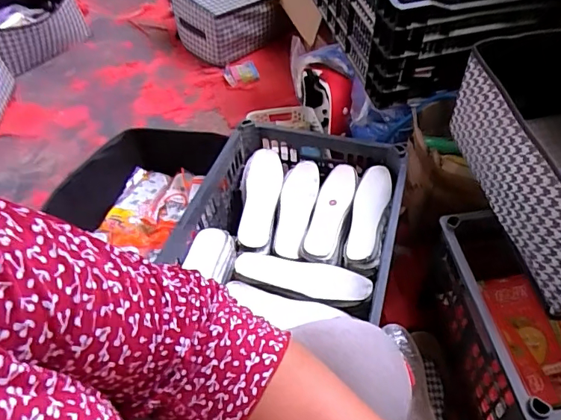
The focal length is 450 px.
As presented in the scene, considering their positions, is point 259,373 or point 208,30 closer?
point 259,373

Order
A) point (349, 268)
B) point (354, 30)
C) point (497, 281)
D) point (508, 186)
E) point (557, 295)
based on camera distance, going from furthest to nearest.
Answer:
point (354, 30)
point (497, 281)
point (349, 268)
point (508, 186)
point (557, 295)

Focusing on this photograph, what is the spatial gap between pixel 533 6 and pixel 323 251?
24.64 inches

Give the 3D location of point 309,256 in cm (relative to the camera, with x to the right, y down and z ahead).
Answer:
(5.4, 8.2, 79.1)

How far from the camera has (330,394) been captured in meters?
0.318

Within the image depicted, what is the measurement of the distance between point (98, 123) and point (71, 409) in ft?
4.609

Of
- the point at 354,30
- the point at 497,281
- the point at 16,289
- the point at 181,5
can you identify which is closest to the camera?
the point at 16,289

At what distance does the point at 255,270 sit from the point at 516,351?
0.487 metres

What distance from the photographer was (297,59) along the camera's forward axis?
1361 mm

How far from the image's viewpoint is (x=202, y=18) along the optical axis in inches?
63.18

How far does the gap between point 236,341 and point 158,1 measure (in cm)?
213.9

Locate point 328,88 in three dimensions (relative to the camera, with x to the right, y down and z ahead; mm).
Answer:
(130, -322, 1191)

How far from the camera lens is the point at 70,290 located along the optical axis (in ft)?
0.839

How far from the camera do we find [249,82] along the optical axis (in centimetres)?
157.5

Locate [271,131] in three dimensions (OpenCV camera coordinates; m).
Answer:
(-0.014, -0.161, 0.938)

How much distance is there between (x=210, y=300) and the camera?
13.35 inches

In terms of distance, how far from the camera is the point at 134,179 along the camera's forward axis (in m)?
1.170

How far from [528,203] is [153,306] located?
1.725ft

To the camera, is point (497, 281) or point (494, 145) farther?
point (497, 281)

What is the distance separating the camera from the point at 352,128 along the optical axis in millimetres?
1103

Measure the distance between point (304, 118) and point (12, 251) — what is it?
111.5cm

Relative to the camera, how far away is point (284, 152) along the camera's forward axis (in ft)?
3.720

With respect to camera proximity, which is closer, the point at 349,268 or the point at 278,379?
the point at 278,379
